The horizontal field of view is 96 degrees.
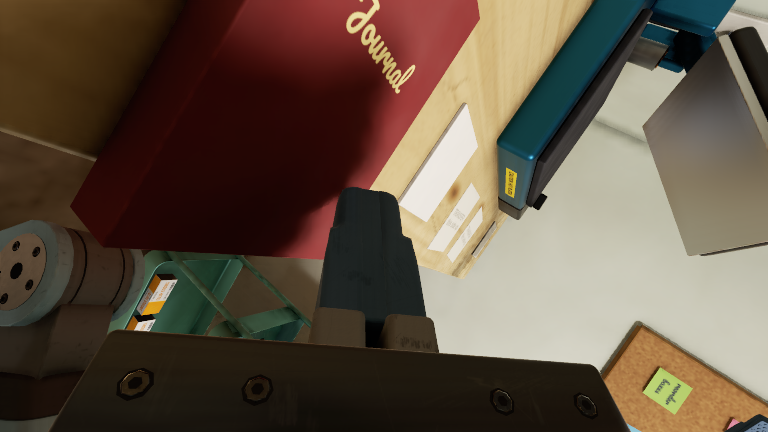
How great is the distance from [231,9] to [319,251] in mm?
118

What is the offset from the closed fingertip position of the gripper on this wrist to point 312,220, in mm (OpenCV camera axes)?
(-23, -3, 27)

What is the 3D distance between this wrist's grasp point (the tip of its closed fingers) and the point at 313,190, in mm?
30

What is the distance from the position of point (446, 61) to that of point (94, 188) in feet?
0.499

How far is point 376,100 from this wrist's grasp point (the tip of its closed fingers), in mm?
55

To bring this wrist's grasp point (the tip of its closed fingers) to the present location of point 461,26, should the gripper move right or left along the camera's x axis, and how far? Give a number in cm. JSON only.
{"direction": "right", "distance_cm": 4.6}

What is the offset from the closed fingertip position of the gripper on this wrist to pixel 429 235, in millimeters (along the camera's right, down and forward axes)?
(64, 19, 288)

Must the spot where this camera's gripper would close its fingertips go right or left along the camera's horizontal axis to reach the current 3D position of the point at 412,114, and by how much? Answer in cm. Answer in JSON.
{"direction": "right", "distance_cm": 2.3}

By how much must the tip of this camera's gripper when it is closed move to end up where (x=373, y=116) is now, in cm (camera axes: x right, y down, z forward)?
(0.4, -4.8, 1.9)

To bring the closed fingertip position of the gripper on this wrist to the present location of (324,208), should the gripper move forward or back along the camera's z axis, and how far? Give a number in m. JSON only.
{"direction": "forward", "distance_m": 0.029}

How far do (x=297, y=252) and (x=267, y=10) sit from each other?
103mm

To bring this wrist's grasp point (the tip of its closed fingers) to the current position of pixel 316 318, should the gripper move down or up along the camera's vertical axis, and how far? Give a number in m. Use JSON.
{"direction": "down", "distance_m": 0.017}

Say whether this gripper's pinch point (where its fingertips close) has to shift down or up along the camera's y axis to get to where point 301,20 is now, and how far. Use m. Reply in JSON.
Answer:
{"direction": "up", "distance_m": 0.059}

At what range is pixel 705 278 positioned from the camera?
880 millimetres

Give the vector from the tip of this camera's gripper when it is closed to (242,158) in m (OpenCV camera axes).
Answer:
(-0.034, -0.023, -0.024)

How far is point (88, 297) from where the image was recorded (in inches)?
17.67

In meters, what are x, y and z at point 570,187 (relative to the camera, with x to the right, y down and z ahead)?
(0.547, -0.084, 1.023)

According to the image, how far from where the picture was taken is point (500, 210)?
79.8 centimetres

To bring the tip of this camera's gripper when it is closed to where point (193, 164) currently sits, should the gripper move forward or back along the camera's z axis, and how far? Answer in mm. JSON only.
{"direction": "back", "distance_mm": 36}

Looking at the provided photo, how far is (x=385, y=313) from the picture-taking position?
82 millimetres
